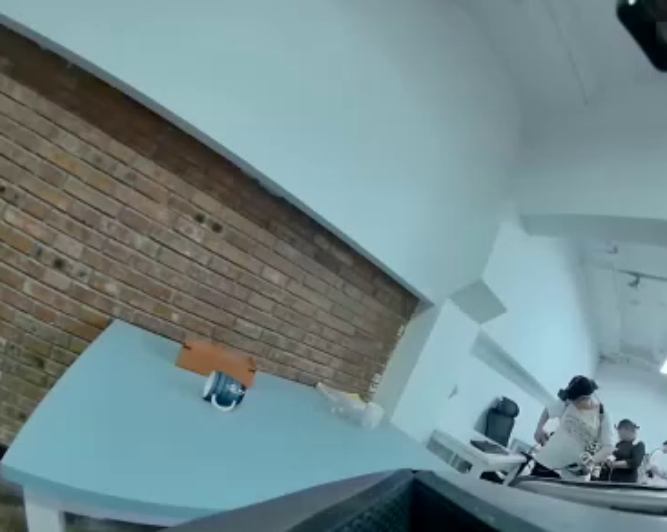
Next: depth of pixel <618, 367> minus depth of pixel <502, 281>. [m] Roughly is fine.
roughly 1.9 m
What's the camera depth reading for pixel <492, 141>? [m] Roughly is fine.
roughly 1.5 m
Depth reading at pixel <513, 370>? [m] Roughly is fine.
roughly 2.1 m
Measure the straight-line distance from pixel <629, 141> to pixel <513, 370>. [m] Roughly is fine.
roughly 2.1 m
